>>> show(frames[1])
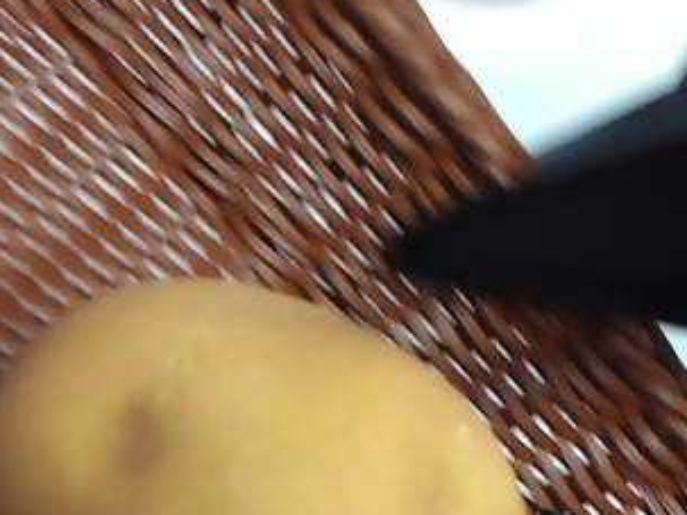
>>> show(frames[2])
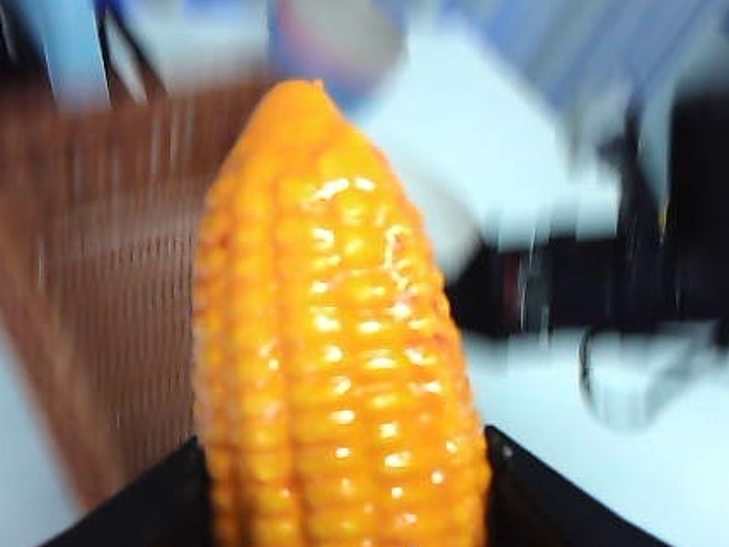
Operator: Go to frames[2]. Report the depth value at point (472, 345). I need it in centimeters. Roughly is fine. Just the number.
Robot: 35
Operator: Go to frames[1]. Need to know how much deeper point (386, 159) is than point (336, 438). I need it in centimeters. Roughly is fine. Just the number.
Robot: 11
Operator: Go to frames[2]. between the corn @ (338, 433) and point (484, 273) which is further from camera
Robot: point (484, 273)
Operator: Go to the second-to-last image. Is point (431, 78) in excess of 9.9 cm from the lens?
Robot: yep
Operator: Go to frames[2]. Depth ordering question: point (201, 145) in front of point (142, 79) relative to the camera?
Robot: yep
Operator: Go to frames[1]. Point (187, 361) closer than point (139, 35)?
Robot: yep
